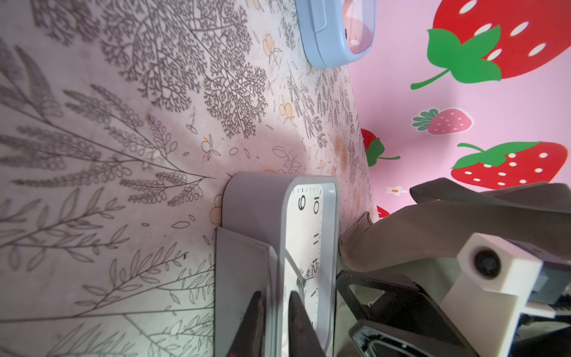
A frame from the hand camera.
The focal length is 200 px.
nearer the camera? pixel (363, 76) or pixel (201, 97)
That would be pixel (201, 97).
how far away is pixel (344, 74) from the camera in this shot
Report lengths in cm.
29.5 centimeters from the camera.
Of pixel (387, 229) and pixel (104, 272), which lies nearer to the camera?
Going with pixel (104, 272).
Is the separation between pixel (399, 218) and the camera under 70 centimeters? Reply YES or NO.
YES
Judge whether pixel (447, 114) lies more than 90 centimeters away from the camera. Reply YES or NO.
NO
